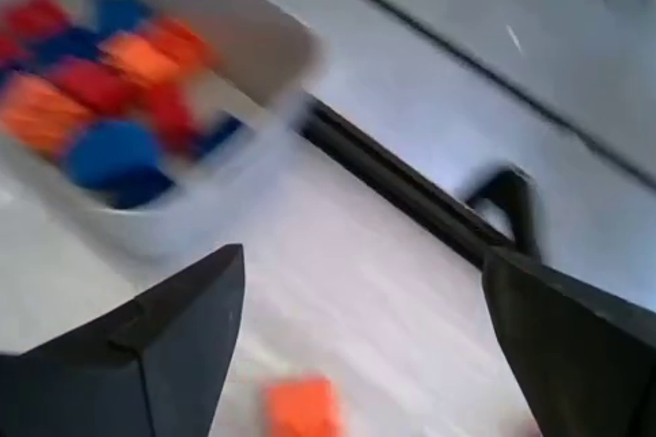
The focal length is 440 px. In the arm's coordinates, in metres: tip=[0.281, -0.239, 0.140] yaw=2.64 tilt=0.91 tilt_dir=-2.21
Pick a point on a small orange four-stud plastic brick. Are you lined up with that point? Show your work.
Small orange four-stud plastic brick: at (300, 398)
Spot straight below the gripper: (293, 364)
Gap right in the image ~ 0.002 m
Gap up in the image ~ -0.018 m
Image right, in the arm's axes = (cos(yaw), sin(yaw)) = (cos(2.64), sin(2.64)) = (-0.877, 0.481)
Image up, in the arm's axes = (-sin(yaw), cos(yaw)) = (-0.481, -0.877)
Move = gap right * image right + gap up * image up = 0.002 * (-0.877, 0.481) + (-0.018) * (-0.481, -0.877) = (0.007, 0.017) m
Goal = tip + move = (0.281, -0.239) + (0.007, 0.017) = (0.288, -0.222) m
Distance to move = sqrt(0.007**2 + 0.017**2) = 0.018 m
Lined up (within 0.02 m)? 0.018 < 0.02, so yes
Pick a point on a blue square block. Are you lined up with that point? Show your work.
Blue square block: at (122, 11)
Spot straight below the gripper: (293, 364)
Gap right in the image ~ -0.123 m
Gap up in the image ~ 0.201 m
Image right, in the arm's axes = (cos(yaw), sin(yaw)) = (cos(2.64), sin(2.64)) = (-0.877, 0.481)
Image up, in the arm's axes = (-sin(yaw), cos(yaw)) = (-0.481, -0.877)
Move = gap right * image right + gap up * image up = -0.123 * (-0.877, 0.481) + 0.201 * (-0.481, -0.877) = (0.011, -0.235) m
Goal = tip + move = (0.281, -0.239) + (0.011, -0.235) = (0.292, -0.474) m
Distance to move = sqrt(0.011**2 + (-0.235)**2) = 0.235 m
Lined up (within 0.02 m)? 0.235 >= 0.02, so no
